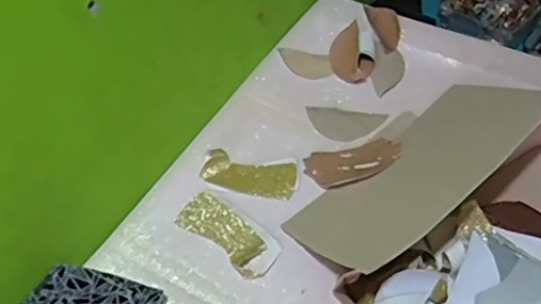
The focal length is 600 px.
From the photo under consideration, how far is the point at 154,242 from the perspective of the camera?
757 millimetres

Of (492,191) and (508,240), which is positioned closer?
(508,240)

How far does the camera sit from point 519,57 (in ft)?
2.664

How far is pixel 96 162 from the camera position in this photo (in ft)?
2.434

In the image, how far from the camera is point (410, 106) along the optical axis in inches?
31.70

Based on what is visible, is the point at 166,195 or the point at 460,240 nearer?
the point at 460,240

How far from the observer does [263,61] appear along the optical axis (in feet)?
2.955

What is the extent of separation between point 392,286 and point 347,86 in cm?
32.4

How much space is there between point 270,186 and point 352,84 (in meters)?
0.194

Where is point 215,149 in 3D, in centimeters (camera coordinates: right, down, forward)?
(-6.8, -0.4, 78.8)

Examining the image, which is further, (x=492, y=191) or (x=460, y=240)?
(x=492, y=191)

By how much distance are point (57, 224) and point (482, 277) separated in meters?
0.474

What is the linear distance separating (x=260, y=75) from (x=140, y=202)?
249 millimetres

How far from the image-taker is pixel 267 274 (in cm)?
70.1

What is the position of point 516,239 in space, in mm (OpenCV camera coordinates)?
(277, 98, 654)

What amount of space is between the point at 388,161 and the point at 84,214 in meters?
0.372

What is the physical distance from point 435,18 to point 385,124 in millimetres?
412

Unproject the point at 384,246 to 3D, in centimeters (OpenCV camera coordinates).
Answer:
(13.1, 10.7, 67.7)

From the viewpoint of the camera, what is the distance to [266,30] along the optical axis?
2.910ft

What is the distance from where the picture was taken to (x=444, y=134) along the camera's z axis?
0.716 metres

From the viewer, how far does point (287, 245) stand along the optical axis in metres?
0.716
